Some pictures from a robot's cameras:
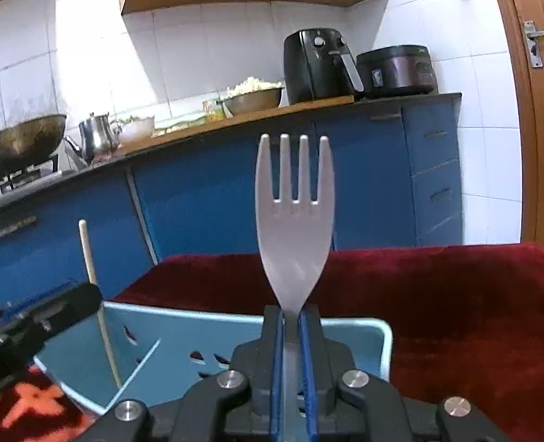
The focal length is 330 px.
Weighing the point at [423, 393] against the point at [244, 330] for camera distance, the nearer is the point at [244, 330].
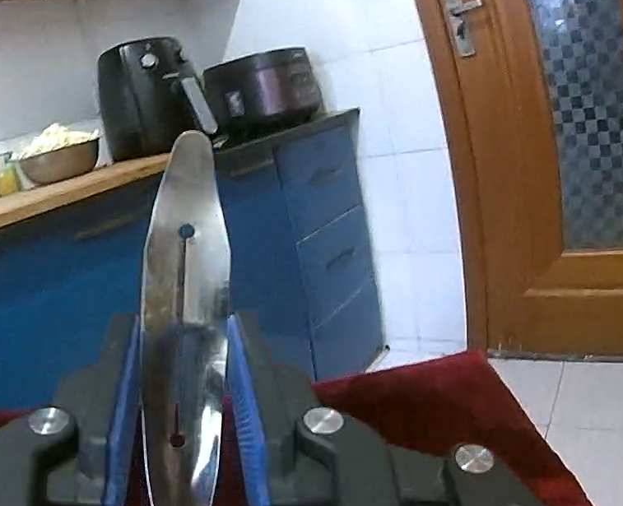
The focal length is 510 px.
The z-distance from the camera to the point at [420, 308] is 157.0 centimeters.
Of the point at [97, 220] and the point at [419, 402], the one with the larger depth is the point at [97, 220].
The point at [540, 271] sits 131.9 centimeters from the camera.
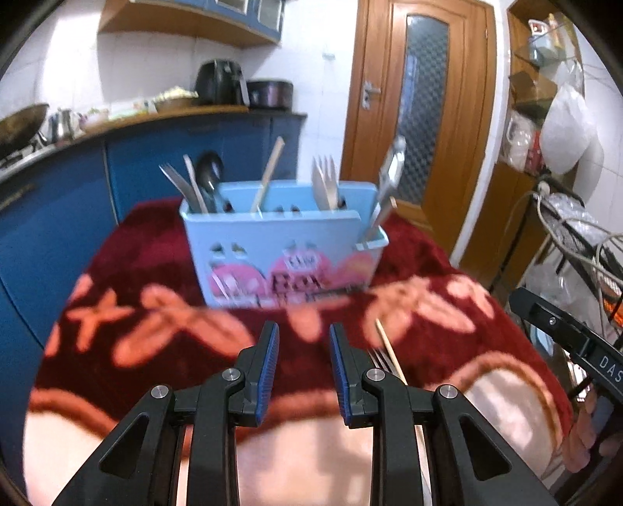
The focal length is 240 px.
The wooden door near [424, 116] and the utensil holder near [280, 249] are 141.5 centimeters apart.
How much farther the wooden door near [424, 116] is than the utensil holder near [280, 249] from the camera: 87.6 centimeters.
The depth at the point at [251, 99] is 109.2 centimeters.
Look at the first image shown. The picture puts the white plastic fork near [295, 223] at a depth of 12.7 centimeters.
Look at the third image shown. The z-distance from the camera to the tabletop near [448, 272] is 31.9 centimeters.
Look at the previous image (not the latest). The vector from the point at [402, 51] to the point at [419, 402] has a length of 111.8 centimeters.
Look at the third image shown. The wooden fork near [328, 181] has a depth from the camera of 23.0 centimeters.
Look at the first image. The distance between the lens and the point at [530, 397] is 14.2 centimeters.
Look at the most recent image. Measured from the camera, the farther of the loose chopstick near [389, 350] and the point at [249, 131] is the point at [249, 131].
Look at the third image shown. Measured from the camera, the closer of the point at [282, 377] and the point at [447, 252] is the point at [282, 377].
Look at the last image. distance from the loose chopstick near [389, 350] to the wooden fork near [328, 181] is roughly 17.0 centimeters
